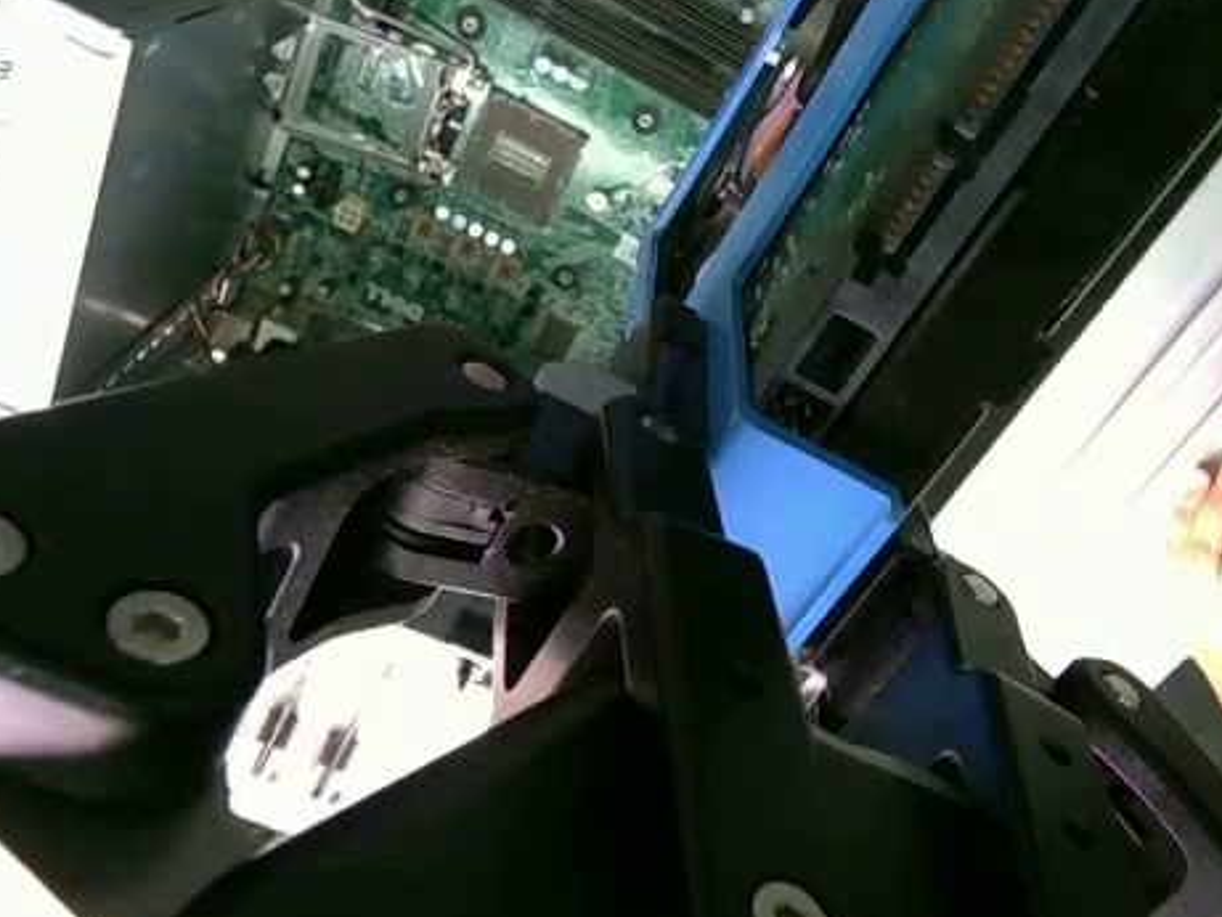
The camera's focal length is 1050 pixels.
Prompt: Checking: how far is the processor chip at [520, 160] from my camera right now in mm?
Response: approx. 420mm

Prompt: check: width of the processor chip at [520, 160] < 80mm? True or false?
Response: true

